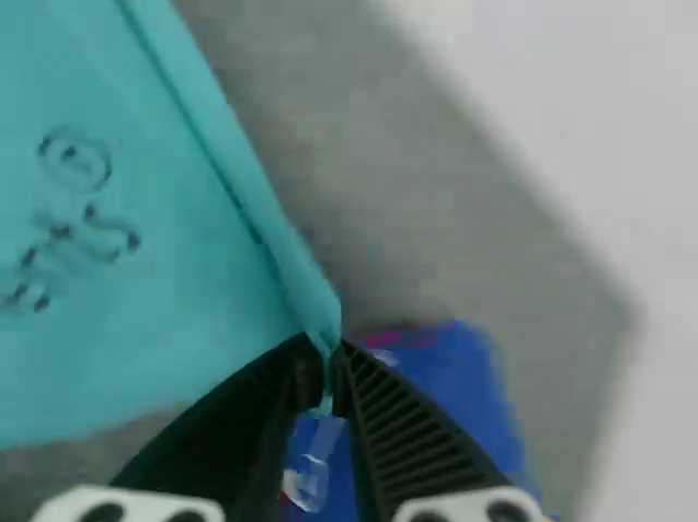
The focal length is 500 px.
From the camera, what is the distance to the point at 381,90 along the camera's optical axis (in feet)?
1.395

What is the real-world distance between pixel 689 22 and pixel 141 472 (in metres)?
0.458

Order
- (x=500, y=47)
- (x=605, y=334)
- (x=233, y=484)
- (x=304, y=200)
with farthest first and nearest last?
(x=605, y=334)
(x=500, y=47)
(x=304, y=200)
(x=233, y=484)

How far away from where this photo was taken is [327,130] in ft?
1.272

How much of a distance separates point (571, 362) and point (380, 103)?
0.334 meters

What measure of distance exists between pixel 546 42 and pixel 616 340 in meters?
0.347

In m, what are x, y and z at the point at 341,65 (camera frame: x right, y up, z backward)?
(-0.006, 0.159, -0.404)

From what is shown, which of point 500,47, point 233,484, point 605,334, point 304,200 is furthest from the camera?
point 605,334

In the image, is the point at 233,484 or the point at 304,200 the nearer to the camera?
the point at 233,484

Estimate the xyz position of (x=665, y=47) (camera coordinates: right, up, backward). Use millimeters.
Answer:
(248, 168, -390)

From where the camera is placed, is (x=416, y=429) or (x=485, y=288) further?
(x=485, y=288)

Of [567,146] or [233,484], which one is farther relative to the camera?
[567,146]

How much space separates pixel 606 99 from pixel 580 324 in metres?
0.236

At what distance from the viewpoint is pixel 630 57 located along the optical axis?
40.8 cm

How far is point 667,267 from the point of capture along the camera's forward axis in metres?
0.567

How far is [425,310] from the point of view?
0.421 meters

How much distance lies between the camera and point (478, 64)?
478mm

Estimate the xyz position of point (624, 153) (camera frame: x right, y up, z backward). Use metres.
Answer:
(0.264, 0.103, -0.482)

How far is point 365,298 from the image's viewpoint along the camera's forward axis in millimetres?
386

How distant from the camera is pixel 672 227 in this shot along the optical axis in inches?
20.53

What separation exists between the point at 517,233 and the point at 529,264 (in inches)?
1.34

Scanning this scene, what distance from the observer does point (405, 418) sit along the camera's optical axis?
0.322ft

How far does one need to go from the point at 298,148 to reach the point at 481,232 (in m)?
0.202
